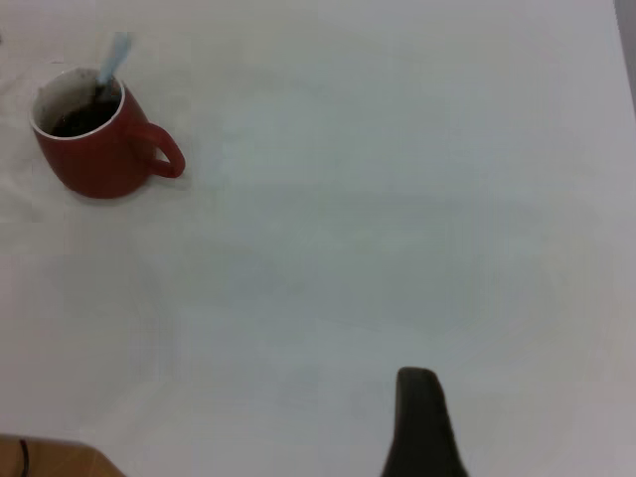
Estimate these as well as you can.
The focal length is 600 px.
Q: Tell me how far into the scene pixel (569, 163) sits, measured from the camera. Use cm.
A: 58.9 centimetres
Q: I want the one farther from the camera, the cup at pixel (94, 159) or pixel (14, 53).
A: Pixel (14, 53)
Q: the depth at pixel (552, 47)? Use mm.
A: 662 millimetres
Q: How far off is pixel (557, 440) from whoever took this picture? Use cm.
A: 46.9 centimetres
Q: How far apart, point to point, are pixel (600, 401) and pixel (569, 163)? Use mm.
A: 231 millimetres
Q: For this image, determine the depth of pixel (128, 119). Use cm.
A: 52.4 centimetres
